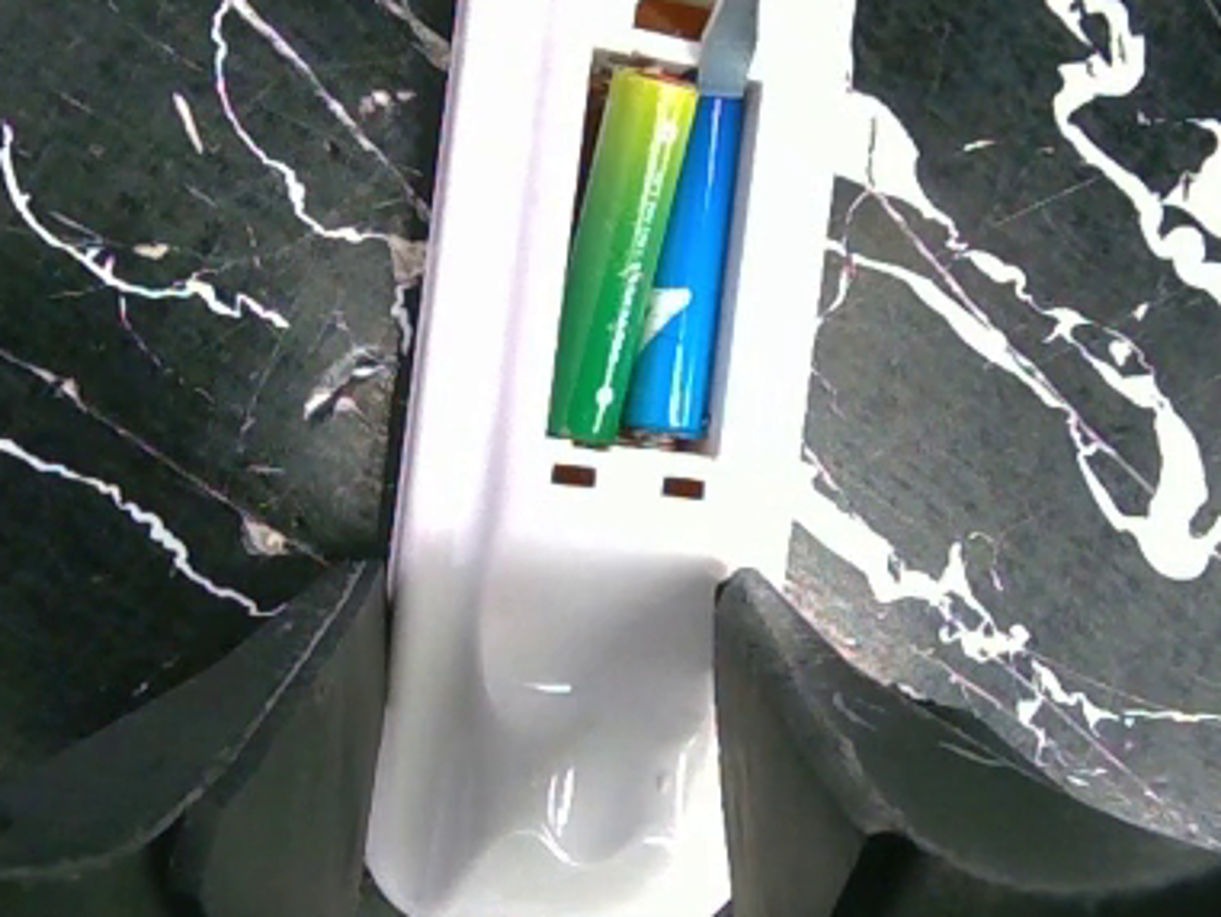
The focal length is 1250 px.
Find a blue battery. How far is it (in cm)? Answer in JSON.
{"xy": [671, 379], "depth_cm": 14.9}
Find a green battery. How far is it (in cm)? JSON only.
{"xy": [636, 161], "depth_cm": 14.4}
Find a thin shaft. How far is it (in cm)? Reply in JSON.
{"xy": [735, 24], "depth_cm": 14.6}
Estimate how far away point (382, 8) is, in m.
0.158
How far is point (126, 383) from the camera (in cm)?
15.1
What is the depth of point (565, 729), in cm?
15.0
